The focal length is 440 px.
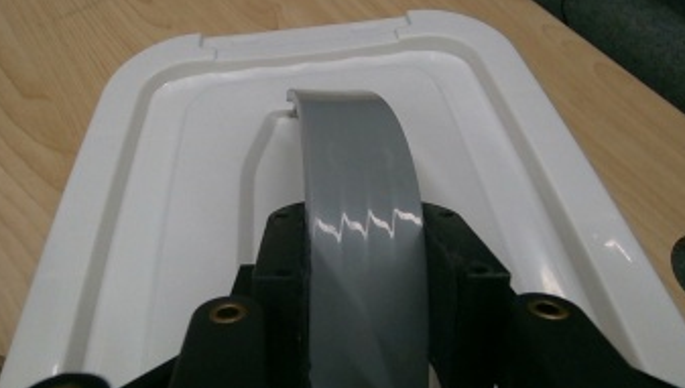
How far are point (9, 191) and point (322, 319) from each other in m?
0.252

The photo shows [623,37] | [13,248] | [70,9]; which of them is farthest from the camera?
[623,37]

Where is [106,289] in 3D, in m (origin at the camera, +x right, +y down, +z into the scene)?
(-0.109, 0.044, 0.197)

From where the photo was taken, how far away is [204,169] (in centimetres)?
24.0

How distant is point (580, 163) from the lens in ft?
0.781

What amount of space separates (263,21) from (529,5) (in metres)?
0.207

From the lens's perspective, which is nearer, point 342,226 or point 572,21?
point 342,226

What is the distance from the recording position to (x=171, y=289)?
0.659ft

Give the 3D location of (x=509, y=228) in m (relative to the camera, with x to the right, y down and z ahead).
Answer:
(0.083, 0.017, 0.225)

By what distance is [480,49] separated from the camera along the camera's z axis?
0.288 meters

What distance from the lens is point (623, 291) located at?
19.7 centimetres

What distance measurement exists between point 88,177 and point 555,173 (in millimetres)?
241

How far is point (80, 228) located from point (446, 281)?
7.40 inches

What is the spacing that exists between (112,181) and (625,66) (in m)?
1.373

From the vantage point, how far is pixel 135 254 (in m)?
0.208

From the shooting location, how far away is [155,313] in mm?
194

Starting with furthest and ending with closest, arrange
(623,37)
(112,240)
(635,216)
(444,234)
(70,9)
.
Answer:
1. (623,37)
2. (70,9)
3. (635,216)
4. (112,240)
5. (444,234)

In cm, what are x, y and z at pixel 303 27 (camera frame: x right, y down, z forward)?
(-2.9, -12.2, 32.5)

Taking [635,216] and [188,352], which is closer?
[188,352]

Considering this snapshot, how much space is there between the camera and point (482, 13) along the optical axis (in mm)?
347

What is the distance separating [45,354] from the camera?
16.8cm

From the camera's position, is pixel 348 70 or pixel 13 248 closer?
pixel 13 248
